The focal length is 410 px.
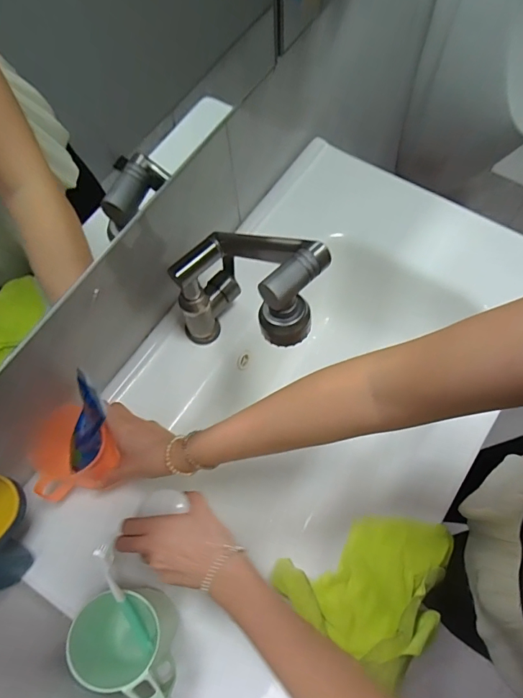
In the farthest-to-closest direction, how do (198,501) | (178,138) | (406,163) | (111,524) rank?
(406,163)
(178,138)
(111,524)
(198,501)

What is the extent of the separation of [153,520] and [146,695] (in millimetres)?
160

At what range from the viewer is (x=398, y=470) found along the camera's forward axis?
58.8cm

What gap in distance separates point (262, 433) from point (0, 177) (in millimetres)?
354

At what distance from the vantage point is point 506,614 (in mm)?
358

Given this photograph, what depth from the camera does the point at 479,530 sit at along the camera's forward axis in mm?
447

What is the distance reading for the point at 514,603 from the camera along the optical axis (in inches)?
14.00

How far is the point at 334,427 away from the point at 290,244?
0.170 meters

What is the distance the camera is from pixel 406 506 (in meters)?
0.576

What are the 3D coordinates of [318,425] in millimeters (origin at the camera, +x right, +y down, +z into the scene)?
(51, 69, 350)

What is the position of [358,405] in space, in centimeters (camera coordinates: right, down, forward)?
(8.0, 4.8, 32.6)

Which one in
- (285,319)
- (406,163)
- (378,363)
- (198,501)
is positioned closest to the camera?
(378,363)

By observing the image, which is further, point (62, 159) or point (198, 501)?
point (62, 159)

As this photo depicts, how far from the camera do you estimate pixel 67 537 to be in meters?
0.482

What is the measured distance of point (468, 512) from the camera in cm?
46.6

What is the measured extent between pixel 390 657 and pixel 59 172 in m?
0.808

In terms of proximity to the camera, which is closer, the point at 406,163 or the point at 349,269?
the point at 349,269

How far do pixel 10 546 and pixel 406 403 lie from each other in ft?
1.519

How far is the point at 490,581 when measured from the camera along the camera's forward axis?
15.42 inches

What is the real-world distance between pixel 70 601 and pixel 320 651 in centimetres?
32.1

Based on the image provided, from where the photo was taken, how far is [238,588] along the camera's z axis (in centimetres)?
32.4

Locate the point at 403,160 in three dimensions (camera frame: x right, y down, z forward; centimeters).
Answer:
(44.2, -55.4, 137.4)

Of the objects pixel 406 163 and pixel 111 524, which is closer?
pixel 111 524
